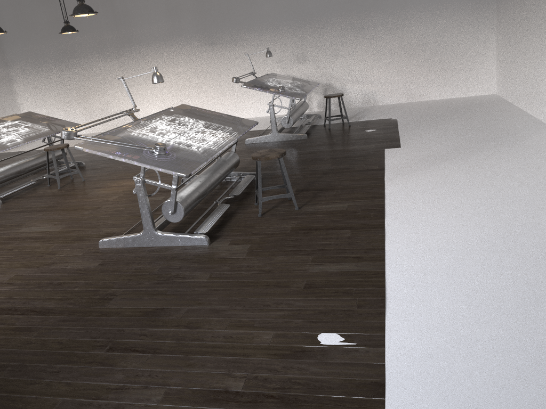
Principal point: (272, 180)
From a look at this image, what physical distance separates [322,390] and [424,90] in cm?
794

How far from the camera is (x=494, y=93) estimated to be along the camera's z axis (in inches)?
346

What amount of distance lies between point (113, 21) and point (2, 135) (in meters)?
4.66

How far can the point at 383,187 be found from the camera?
14.7ft

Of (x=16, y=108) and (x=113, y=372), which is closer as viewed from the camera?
(x=113, y=372)

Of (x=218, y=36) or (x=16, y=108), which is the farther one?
(x=16, y=108)

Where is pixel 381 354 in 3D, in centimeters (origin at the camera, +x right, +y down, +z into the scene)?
(51, 82, 220)

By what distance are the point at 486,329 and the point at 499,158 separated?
3.06m

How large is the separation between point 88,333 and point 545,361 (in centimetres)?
233

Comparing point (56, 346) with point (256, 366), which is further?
point (56, 346)

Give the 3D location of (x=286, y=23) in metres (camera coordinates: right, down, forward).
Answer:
(0.26, -3.05, 9.22)

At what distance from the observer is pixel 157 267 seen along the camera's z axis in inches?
136

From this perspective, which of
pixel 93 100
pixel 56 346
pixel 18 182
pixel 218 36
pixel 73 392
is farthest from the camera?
pixel 93 100

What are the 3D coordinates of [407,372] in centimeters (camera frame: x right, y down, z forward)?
(59, 85, 207)

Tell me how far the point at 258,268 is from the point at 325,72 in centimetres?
681

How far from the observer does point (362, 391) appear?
199 cm

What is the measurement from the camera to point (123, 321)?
2.78 meters

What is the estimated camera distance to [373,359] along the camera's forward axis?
218 centimetres

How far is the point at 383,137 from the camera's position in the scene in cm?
651

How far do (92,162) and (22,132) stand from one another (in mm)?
1252

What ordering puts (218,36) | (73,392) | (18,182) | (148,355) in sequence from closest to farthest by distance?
(73,392)
(148,355)
(18,182)
(218,36)

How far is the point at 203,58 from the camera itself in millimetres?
9790

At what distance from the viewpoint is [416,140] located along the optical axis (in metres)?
6.12
